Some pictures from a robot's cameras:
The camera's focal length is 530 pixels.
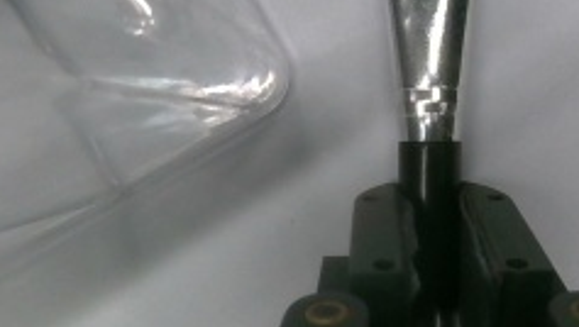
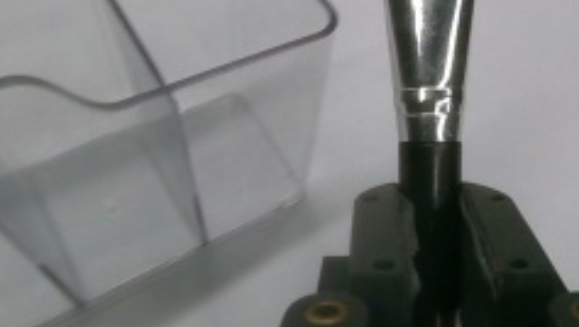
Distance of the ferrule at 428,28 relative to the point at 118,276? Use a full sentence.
The segment joining the point at 118,276 and the ferrule at 428,28 has a length of 5.1 inches.

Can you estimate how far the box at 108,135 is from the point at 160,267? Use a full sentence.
A string stretched from the point at 160,267 to the box at 108,135 would measure 3.0 inches.

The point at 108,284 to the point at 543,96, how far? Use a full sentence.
Measured point to point, the point at 108,284 and the point at 543,96 are 7.7 inches apart.

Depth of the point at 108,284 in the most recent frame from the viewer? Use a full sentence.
The camera sees the point at 108,284 in the most recent frame at a depth of 6.9 inches.

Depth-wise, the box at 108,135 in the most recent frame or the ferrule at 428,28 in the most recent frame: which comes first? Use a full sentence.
Between the box at 108,135 in the most recent frame and the ferrule at 428,28 in the most recent frame, the lens is nearest to the ferrule.

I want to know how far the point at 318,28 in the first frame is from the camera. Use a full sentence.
The photo places the point at 318,28 in the first frame at a depth of 4.1 inches.

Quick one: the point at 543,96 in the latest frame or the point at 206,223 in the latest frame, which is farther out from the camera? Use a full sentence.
Of the pair the point at 206,223 in the latest frame and the point at 543,96 in the latest frame, the one farther out is the point at 543,96 in the latest frame.

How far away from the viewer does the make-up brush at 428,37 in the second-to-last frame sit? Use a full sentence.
The make-up brush at 428,37 in the second-to-last frame sits 3.3 inches from the camera.

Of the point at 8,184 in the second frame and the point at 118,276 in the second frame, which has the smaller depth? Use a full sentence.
Comparing how far the point at 8,184 in the second frame and the point at 118,276 in the second frame are from the camera, the nearer is the point at 8,184 in the second frame.

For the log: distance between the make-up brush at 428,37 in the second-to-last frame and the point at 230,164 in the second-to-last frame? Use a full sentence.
The make-up brush at 428,37 in the second-to-last frame and the point at 230,164 in the second-to-last frame sit about 1.8 inches from each other.

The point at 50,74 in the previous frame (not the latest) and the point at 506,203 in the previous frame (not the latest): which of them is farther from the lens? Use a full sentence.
Between the point at 50,74 in the previous frame (not the latest) and the point at 506,203 in the previous frame (not the latest), the object deeper in the scene is the point at 50,74 in the previous frame (not the latest).

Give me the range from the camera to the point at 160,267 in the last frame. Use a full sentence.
The range from the camera to the point at 160,267 in the last frame is 7.2 inches.

